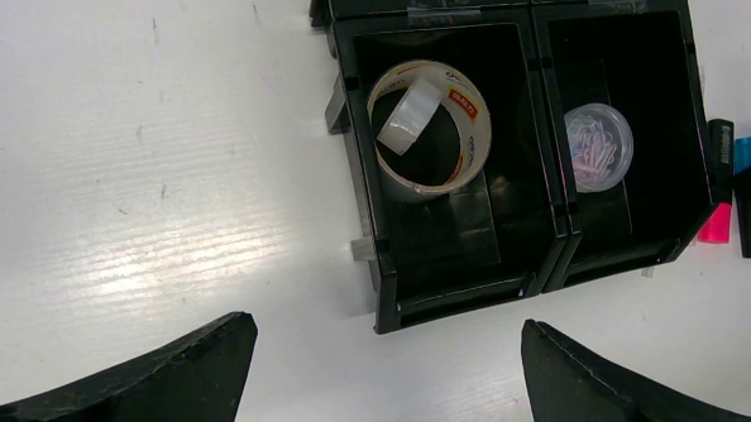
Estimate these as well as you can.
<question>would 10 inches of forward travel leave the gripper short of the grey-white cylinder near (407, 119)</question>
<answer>No.</answer>
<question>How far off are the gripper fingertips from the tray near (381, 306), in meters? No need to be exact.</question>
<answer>0.15</answer>
